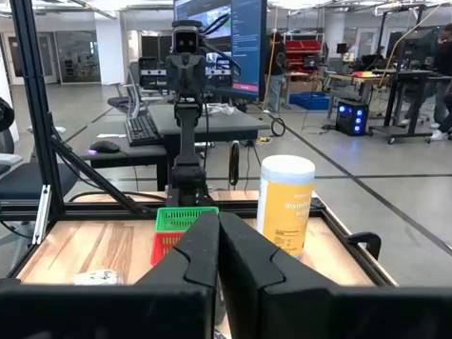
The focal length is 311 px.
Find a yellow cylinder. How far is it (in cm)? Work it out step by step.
Pixel: (285, 205)
Edges: (258, 202), (309, 207)
Apparent size = sqrt((309 - 258)^2 + (207 - 202)^2) = 51 px
Actual size ≈ 10.2 cm
Depth = focal length * actual size / apparent size = 311 * 10.2 / 51 = 62.2 cm
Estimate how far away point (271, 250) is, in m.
0.075
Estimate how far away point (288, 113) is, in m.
5.870
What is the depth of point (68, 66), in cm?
512.1
